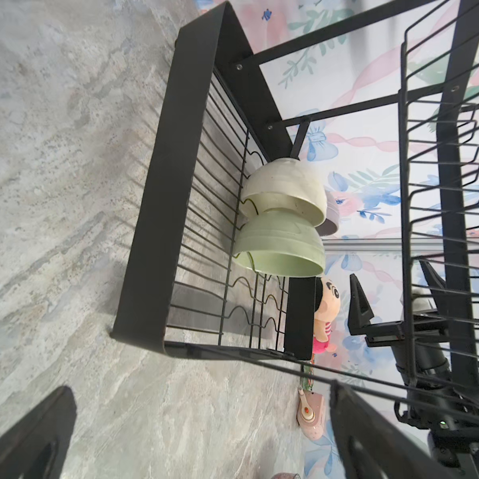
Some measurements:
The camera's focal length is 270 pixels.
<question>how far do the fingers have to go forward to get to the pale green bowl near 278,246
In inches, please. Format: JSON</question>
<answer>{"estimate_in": 7.6}</answer>
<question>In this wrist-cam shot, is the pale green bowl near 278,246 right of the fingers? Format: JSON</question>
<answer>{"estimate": true}</answer>
